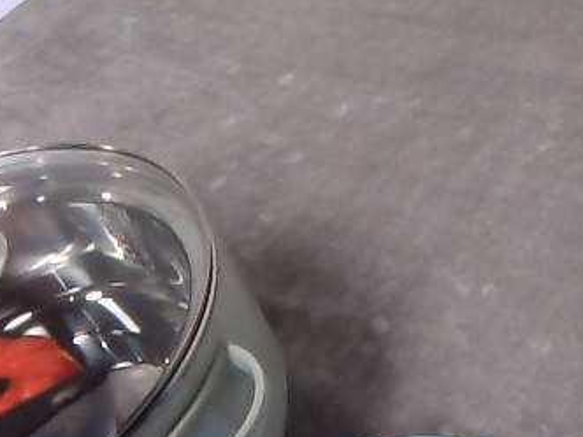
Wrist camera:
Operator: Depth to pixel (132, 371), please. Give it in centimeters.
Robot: 51.4 centimeters.
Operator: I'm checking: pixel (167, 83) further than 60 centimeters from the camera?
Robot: Yes.
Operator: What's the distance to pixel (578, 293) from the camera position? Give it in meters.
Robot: 0.469 meters.
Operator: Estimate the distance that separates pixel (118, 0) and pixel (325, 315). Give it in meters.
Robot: 0.572 meters.
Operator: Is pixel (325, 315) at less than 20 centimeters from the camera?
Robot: No.
